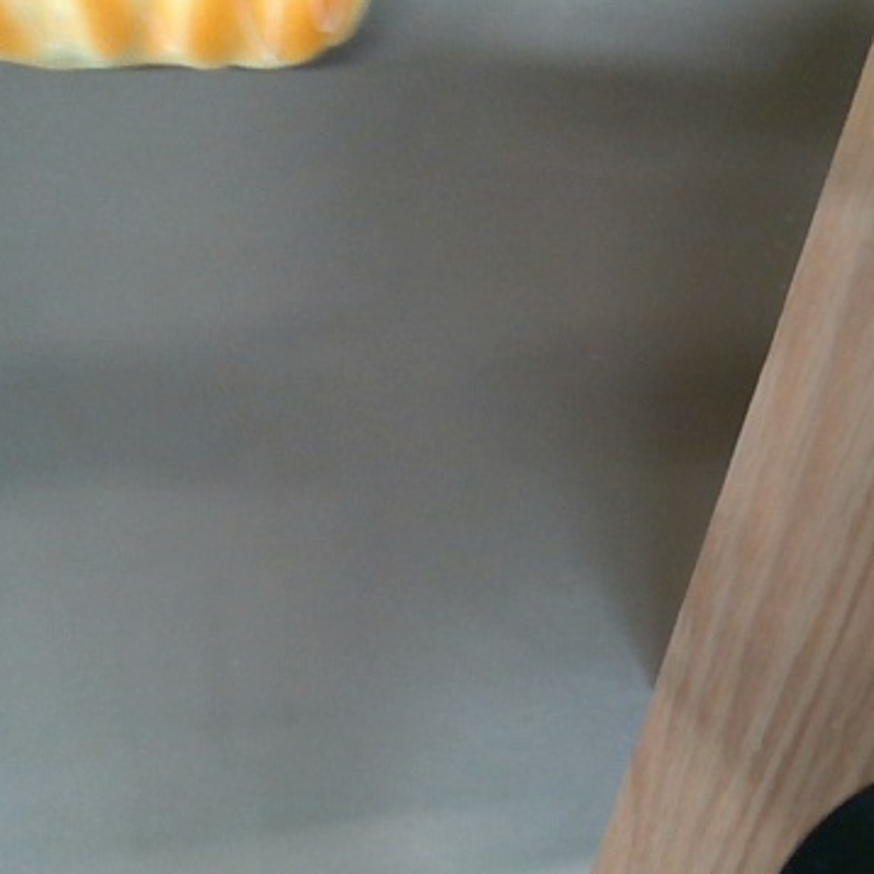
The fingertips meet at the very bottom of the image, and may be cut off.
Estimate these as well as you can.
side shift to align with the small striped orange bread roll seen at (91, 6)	left: 9.4 cm
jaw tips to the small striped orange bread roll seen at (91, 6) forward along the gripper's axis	9.1 cm
